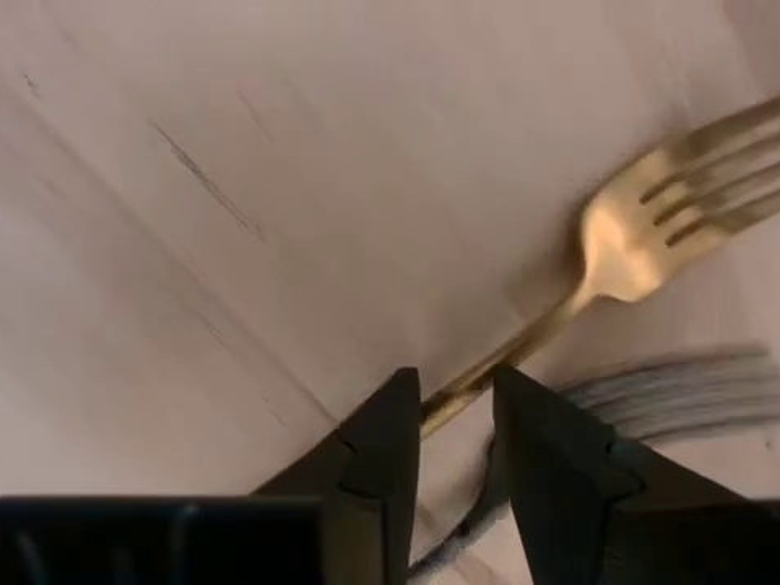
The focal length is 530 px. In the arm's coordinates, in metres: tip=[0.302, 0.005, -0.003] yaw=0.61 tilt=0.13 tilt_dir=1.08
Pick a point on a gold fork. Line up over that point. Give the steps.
Gold fork: at (662, 212)
Spot straight below the gripper: (460, 376)
Offset right in the picture ≈ 0.042 m
Offset up in the picture ≈ 0.034 m
Picture right, in the arm's axes = (cos(yaw), sin(yaw)) = (cos(0.61), sin(0.61)) = (0.820, 0.573)
Picture up, in the arm's axes = (-sin(yaw), cos(yaw)) = (-0.573, 0.820)
Move = offset right × picture right + offset up × picture up = 0.042 × (0.820, 0.573) + 0.034 × (-0.573, 0.820) = (0.015, 0.052) m
Target = tip + move = (0.302, 0.005) + (0.015, 0.052) = (0.317, 0.057) m
Length of the move = √(0.015² + 0.052²) = 0.054 m
Lined up before the move (within 0.02 m)? 0.054 ≥ 0.02, so no
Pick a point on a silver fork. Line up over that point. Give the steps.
Silver fork: at (678, 395)
Spot straight below the gripper: (460, 376)
Offset right in the picture ≈ 0.054 m
Offset up in the picture ≈ -0.010 m
Picture right, in the arm's axes = (cos(yaw), sin(yaw)) = (cos(0.61), sin(0.61)) = (0.820, 0.573)
Picture up, in the arm's axes = (-sin(yaw), cos(yaw)) = (-0.573, 0.820)
Move = offset right × picture right + offset up × picture up = 0.054 × (0.820, 0.573) + (-0.010) × (-0.573, 0.820) = (0.050, 0.023) m
Target = tip + move = (0.302, 0.005) + (0.050, 0.023) = (0.352, 0.028) m
Length of the move = √(0.050² + 0.023²) = 0.055 m
Lined up before the move (within 0.02 m)? 0.055 ≥ 0.02, so no
